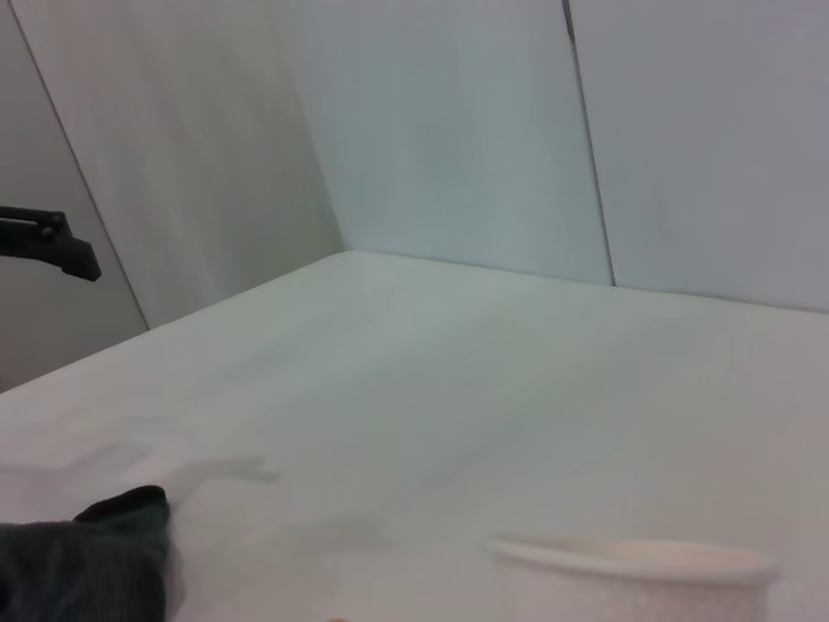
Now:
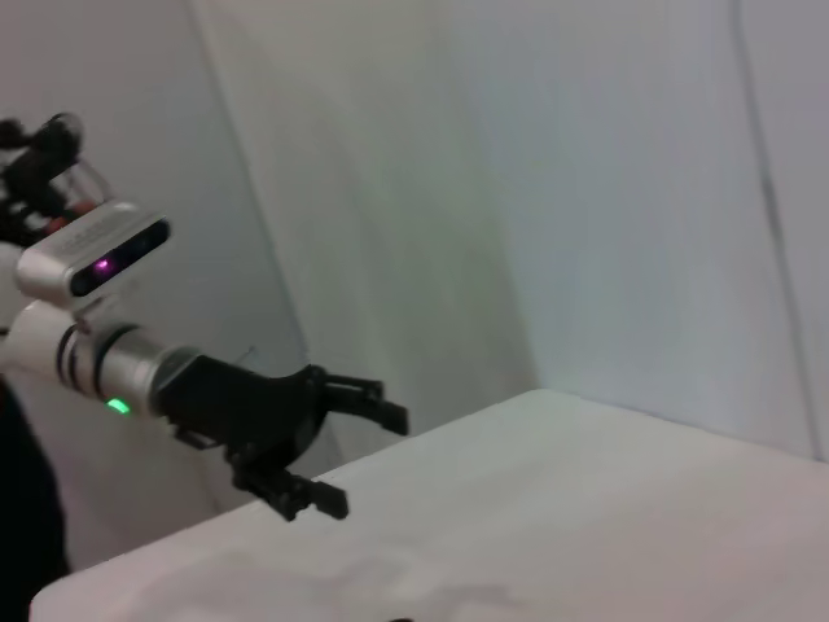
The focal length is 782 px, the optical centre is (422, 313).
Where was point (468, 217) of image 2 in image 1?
[269, 71]
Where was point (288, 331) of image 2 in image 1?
[93, 227]
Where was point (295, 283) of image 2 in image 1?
[95, 171]
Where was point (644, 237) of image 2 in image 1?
[442, 56]
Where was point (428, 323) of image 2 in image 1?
[240, 201]
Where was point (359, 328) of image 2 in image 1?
[169, 216]
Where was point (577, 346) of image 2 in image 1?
[383, 197]
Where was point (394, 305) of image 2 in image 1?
[202, 184]
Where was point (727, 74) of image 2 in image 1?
out of view
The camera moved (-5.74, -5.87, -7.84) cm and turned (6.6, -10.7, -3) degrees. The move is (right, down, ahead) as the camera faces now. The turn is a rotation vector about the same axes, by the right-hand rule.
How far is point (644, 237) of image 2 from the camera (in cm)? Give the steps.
Match in image 1: (442, 56)
Lens distortion: small
Without the rotation = (442, 56) rotated by (-6.6, 10.7, 3) degrees = (599, 153)
Shift in y = 153 - 237 = -84 px
Pixels from centre = 153 - 313 = -160 px
Depth = (focal length × move down - pixels from centre × move ahead) / shift = (782 × (-5.87) - (-160) × (-7.84)) / (-84) = (-4590.34 - 1254.4) / (-84) = -5844.74 / (-84) = 69.6 cm
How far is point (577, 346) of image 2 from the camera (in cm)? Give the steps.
Match in image 1: (383, 197)
Lens distortion: small
Without the rotation = (383, 197) rotated by (-6.6, 10.7, 3) degrees = (533, 289)
Shift in y = 289 - 346 = -57 px
Pixels from centre = 289 - 313 = -24 px
Depth = (focal length × move down - pixels from centre × move ahead) / shift = (782 × (-5.87) - (-24) × (-7.84)) / (-57) = (-4590.34 - 188.16) / (-57) = -4778.5 / (-57) = 83.8 cm
